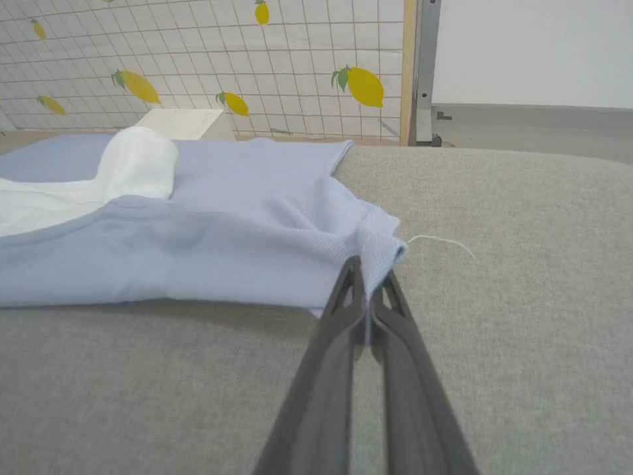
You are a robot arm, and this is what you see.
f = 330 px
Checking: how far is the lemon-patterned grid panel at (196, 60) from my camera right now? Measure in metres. I'd say 0.798 metres.
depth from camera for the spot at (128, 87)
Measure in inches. Around 35.7 inches.
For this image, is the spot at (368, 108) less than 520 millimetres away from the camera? no
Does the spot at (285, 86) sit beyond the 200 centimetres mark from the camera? no
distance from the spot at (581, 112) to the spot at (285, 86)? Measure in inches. Somewhere around 32.5 inches.
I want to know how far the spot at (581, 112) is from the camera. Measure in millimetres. 827 millimetres or so.
